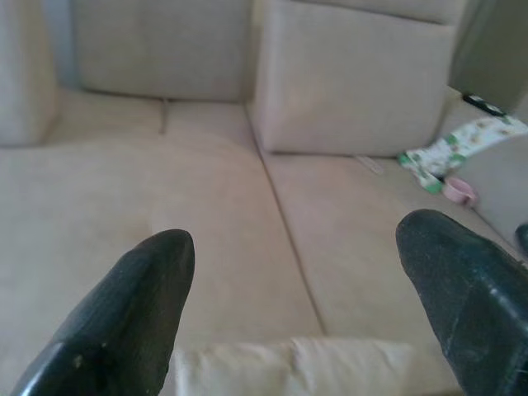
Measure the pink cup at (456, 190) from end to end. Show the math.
Physical size ≈ 9.3 cm
Edge pixels: (444, 184), (476, 200)
Size in pixels = √((476 - 444)² + (200 - 184)²) = 36 px
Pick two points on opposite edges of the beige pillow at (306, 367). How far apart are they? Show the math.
Physical size ≈ 26.3 cm
Edge pixels: (175, 367), (408, 367)
Size in pixels = 408 - 175 = 233 px
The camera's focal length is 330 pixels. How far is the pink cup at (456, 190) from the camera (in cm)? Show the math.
Depth = focal length · physical size / size in pixels = 330 · 9.3 / 36 = 85.3 cm
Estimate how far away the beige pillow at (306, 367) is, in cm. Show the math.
Depth = focal length · physical size / size in pixels = 330 · 26.3 / 233 = 37.2 cm
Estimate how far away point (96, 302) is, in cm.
6.2
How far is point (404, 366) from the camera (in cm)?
38.1
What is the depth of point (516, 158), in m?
0.881
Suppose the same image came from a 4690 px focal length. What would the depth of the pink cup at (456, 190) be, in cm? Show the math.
Depth = focal length · physical size / size in pixels = 4690 · 9.3 / 36 = 1211.6 cm
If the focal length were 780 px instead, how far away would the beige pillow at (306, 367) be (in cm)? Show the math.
Depth = focal length · physical size / size in pixels = 780 · 26.3 / 233 = 88.0 cm
